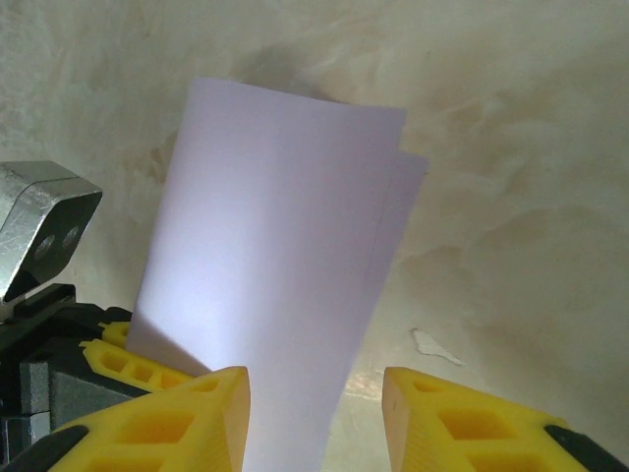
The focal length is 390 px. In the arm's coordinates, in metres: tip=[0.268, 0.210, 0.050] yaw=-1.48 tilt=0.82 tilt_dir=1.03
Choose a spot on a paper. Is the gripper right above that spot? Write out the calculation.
Paper: pixel (291, 191)
Going straight down, the gripper lands at: (399, 349)
Offset right in the image ≈ -0.037 m
Offset up in the image ≈ 0.053 m
Image right, in the arm's axes = (cos(yaw), sin(yaw)) = (cos(-1.48), sin(-1.48)) = (0.091, -0.996)
Image up, in the arm's axes = (-sin(yaw), cos(yaw)) = (0.996, 0.091)
Move = offset right × image right + offset up × image up = -0.037 × (0.091, -0.996) + 0.053 × (0.996, 0.091) = (0.049, 0.042) m
Target = tip + move = (0.268, 0.210) + (0.049, 0.042) = (0.317, 0.252) m
Distance to move = √(0.049² + 0.042²) = 0.065 m
Lined up (within 0.02 m)? 0.065 ≥ 0.02, so no
